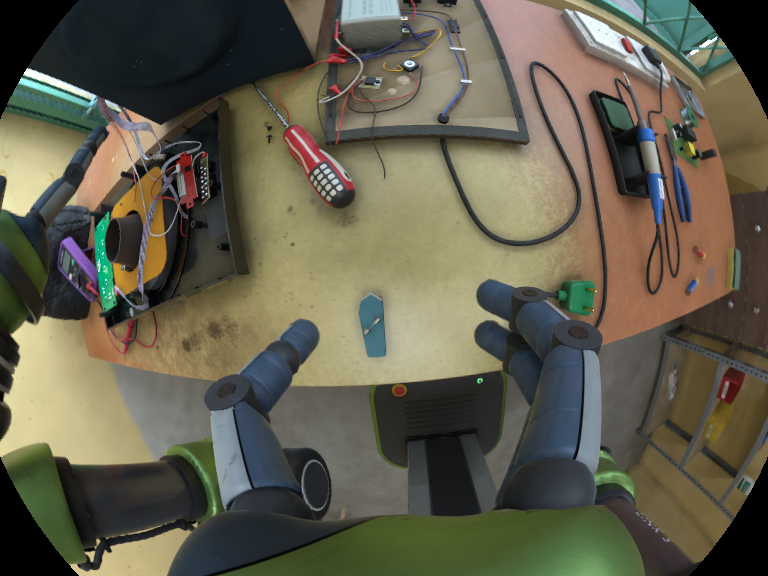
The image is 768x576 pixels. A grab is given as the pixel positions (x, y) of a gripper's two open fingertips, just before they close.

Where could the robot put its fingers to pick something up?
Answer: [[299, 184], [341, 151]]

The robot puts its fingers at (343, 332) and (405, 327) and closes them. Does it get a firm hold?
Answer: Yes

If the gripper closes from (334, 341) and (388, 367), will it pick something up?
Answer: No

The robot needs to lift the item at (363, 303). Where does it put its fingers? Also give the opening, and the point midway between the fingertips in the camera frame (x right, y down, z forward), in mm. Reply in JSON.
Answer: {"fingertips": [[344, 329], [404, 311]], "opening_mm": 60, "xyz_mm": [-10, 31, 238]}

